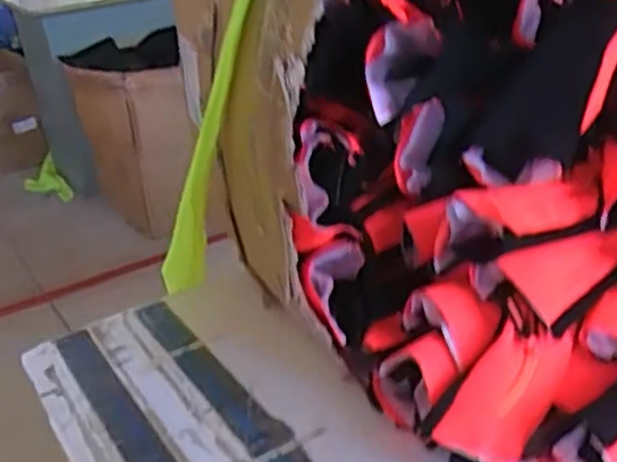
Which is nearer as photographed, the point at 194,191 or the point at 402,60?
the point at 402,60

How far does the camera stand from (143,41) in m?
2.751

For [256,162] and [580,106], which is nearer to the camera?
[580,106]

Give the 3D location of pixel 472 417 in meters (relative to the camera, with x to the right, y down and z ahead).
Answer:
(0.124, 0.141, 0.572)

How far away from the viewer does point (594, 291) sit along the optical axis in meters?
0.642

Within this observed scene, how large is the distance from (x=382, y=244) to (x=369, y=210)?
1.48 inches

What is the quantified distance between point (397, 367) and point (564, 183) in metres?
0.212

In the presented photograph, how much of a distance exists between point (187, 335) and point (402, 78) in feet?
1.296

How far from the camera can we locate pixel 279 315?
2.945 feet

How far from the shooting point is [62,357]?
2.859ft

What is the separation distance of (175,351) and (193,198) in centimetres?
17.0

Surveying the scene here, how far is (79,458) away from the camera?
72.4 centimetres

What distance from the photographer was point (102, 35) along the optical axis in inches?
107.60

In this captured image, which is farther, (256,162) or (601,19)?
(256,162)

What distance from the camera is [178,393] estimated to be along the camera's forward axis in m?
0.792

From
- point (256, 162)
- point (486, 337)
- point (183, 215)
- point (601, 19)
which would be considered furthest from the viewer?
point (183, 215)

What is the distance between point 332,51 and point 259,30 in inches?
2.71

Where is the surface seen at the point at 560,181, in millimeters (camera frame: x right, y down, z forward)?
(214, -42, 635)

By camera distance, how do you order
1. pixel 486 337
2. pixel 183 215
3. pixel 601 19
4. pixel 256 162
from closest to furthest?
pixel 486 337 < pixel 601 19 < pixel 256 162 < pixel 183 215

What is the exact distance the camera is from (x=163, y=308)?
2.962ft

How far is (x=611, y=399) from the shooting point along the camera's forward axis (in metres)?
0.552

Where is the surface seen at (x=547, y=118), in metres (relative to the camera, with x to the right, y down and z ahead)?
(0.207, -0.097, 0.649)

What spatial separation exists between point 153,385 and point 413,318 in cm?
30.0
